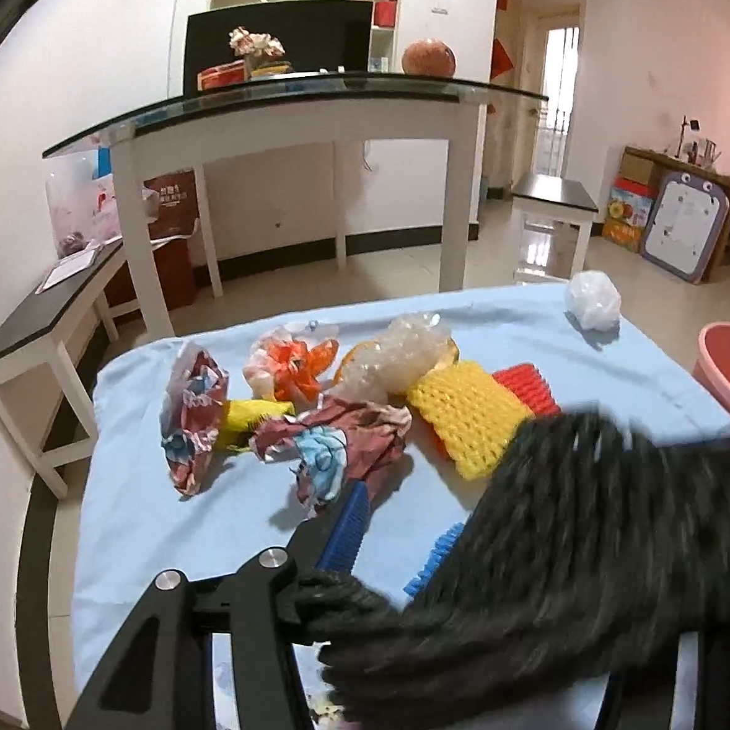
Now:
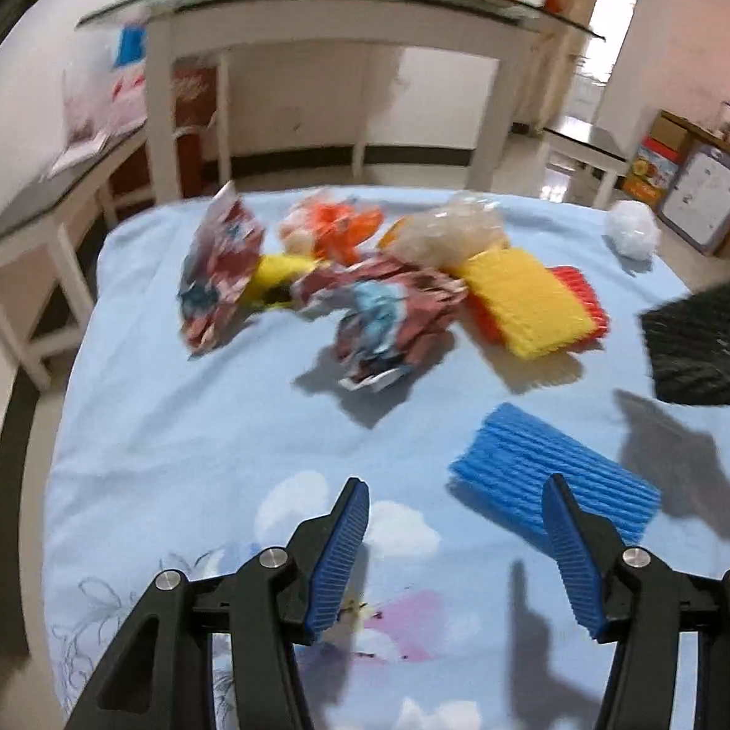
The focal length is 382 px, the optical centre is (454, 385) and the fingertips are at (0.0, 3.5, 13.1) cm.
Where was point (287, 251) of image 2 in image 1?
[253, 393]
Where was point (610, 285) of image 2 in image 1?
[575, 368]
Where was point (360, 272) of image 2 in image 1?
[309, 420]
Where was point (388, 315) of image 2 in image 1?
[332, 464]
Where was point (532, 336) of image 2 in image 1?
[476, 457]
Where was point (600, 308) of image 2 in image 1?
[554, 406]
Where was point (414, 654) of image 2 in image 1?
out of view
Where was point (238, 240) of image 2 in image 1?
[204, 393]
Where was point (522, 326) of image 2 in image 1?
[466, 447]
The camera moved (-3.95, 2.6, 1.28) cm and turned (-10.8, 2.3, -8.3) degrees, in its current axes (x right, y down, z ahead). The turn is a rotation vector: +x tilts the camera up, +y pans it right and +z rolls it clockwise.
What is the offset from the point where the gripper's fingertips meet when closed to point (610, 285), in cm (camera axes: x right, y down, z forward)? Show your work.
Same point in image 1: (575, 368)
Lens distortion: too large to triangulate
Estimated depth ≈ 29.9 cm
Right of the camera ≈ 13.3 cm
Down from the camera ≈ -8.5 cm
Offset = (right, down, depth) - fingertips = (13.3, -8.5, 29.9) - (0.0, 3.5, 13.1) = (13.3, -12.0, 16.8) cm
Is that point where the fingertips would close? no
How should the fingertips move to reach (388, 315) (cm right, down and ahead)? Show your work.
Same point in image 1: (332, 464)
Lens distortion: too large to triangulate
Estimated depth ≈ 15.8 cm
Right of the camera = (x - centre x) · depth / focal length = (388 - 454) · 15.8 / 382 = -2.7 cm
Down from the camera = (y - centre y) · depth / focal length = (315 - 385) · 15.8 / 382 = -2.9 cm
Offset = (right, down, depth) - fingertips = (-2.7, -2.9, 15.8) - (0.0, 3.5, 13.1) = (-2.7, -6.4, 2.7) cm
Is that point where the fingertips would close? no
